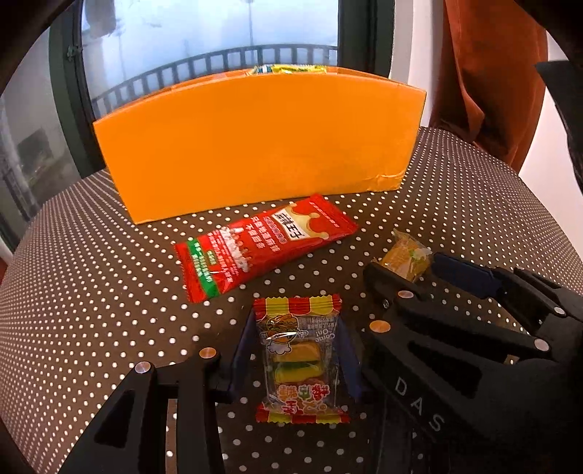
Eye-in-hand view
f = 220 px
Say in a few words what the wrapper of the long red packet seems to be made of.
Thin plastic film
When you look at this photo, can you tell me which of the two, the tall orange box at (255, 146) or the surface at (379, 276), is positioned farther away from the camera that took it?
tall orange box at (255, 146)
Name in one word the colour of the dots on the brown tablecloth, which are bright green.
White
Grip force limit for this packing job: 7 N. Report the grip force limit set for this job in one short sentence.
The grip force limit is 7 N.
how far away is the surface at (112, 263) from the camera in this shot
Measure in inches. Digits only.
6.4
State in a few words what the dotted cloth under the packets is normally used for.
Covering a table
